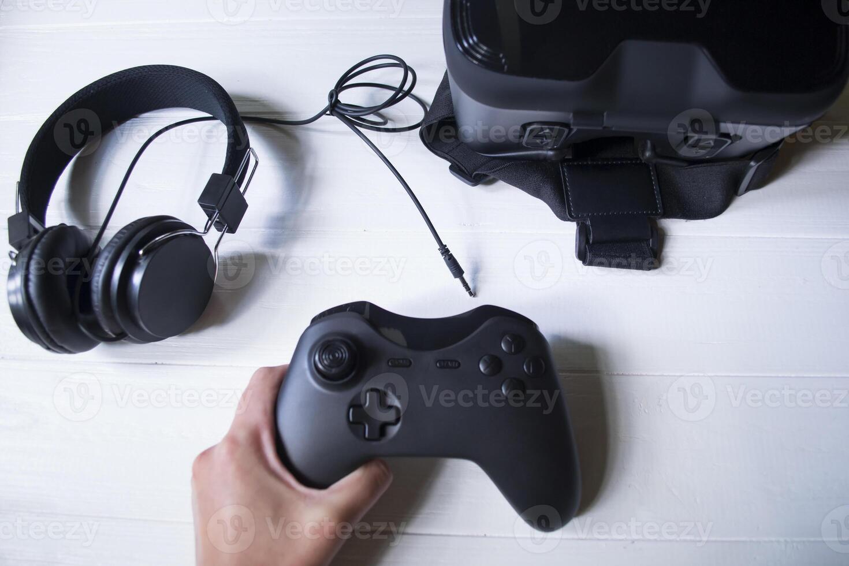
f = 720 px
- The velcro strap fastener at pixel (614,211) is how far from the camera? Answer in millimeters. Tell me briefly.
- 443 mm from the camera.
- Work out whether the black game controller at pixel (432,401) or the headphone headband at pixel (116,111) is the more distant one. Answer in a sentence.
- The farther one is the headphone headband.
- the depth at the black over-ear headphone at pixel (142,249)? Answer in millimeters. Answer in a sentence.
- It's roughly 393 mm from the lens.
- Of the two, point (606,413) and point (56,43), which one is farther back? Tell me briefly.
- Point (56,43), I'd say.
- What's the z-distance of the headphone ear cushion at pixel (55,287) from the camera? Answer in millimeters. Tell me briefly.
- Somewhere near 383 mm.
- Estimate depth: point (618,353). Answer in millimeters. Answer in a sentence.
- It's 426 mm away.
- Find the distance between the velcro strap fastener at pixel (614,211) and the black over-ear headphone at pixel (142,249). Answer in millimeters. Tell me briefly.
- Straight line: 275 mm.
